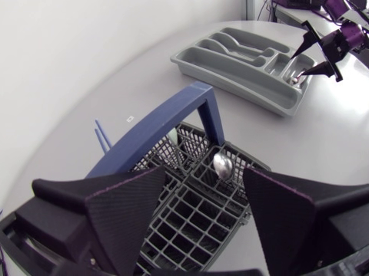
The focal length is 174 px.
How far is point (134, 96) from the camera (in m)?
0.463
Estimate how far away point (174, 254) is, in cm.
12.9
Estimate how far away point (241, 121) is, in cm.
36.7
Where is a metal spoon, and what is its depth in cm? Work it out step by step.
Pixel: (221, 163)
Edges: (214, 153), (230, 177)
Apparent span = sqrt((230 - 214)^2 + (177 - 153)^2) = 29 px
Real span ≈ 2.8 cm
Depth = focal length * real span / apparent span = 174 * 2.8 / 29 = 16.8 cm
